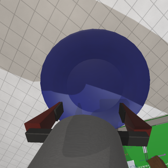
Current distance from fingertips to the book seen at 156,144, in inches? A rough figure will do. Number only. 8
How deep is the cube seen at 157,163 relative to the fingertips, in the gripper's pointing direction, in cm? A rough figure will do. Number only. 4
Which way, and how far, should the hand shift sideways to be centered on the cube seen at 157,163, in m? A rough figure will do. right: 0.16
